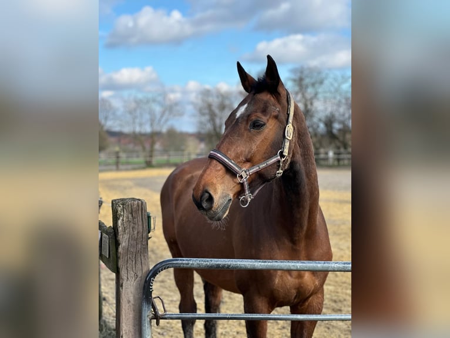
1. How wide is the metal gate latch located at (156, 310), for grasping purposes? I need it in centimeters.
5.9 centimeters
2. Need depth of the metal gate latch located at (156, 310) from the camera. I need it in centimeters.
256.0 centimeters
